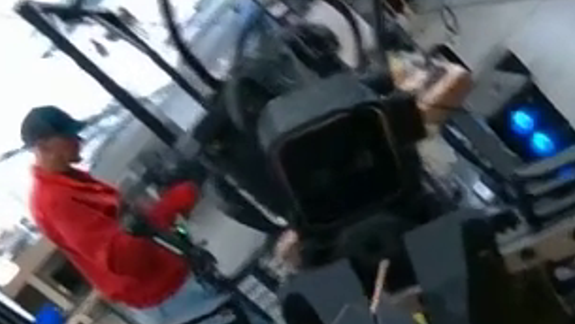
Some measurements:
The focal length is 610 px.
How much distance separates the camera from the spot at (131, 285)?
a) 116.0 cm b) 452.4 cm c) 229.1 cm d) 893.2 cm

c) 229.1 cm

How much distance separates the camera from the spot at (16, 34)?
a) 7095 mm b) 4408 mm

b) 4408 mm

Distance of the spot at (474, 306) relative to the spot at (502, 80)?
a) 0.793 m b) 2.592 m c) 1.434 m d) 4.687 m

b) 2.592 m

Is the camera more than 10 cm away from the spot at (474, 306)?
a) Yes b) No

a) Yes

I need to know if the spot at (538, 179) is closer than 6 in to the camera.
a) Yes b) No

b) No

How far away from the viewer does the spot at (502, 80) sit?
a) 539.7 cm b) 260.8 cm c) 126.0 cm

b) 260.8 cm

